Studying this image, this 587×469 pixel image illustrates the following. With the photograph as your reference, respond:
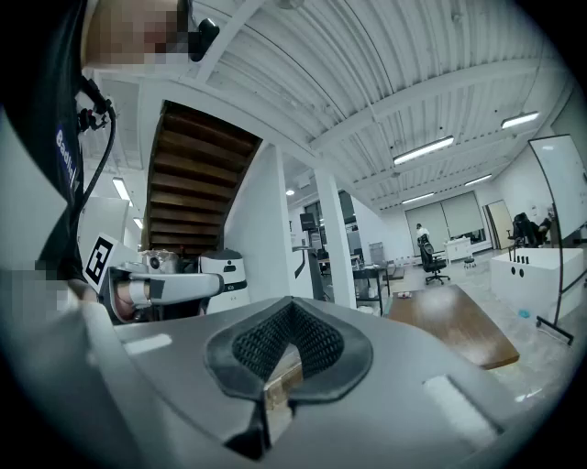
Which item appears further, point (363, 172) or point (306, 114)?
point (363, 172)

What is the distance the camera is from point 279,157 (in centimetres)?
165.2

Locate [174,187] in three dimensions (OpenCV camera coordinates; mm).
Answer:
(-1584, -564, 1462)

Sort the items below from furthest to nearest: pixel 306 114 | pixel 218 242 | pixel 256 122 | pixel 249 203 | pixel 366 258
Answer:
pixel 366 258 → pixel 218 242 → pixel 249 203 → pixel 306 114 → pixel 256 122

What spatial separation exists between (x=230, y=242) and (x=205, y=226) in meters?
0.537

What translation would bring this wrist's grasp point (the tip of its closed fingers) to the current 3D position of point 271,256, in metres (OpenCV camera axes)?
(-0.250, 0.254, 1.419)

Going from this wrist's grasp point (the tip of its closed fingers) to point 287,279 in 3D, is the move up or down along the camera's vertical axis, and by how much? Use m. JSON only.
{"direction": "down", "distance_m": 0.445}

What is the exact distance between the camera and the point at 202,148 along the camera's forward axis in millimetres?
1354

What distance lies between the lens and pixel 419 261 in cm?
460.2

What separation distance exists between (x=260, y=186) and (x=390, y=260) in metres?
6.549

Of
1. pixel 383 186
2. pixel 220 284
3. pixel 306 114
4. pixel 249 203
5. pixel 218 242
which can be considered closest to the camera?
pixel 220 284

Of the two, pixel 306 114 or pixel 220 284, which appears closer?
pixel 220 284

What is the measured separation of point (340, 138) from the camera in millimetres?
1682

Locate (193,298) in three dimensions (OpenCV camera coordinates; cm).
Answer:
(-10.5, 7.1, 11.7)

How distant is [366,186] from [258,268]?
10.330 feet

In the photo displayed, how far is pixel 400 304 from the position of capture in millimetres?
827

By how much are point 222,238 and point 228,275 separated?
1.382 m

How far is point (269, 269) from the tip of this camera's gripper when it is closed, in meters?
1.512

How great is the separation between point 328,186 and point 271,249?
1300 millimetres

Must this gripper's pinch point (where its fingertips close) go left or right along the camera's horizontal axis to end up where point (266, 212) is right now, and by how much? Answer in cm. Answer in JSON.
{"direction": "left", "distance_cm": 32.6}

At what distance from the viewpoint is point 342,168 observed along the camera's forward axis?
2.726 m

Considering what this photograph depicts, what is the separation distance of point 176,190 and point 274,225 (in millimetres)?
1532

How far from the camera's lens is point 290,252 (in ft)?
4.636

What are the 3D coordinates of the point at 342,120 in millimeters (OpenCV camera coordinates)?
(674, -1517, 1566)

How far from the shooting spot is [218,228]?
243.0 cm

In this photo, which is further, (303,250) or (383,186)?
(383,186)

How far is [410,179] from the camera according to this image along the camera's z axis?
3279mm
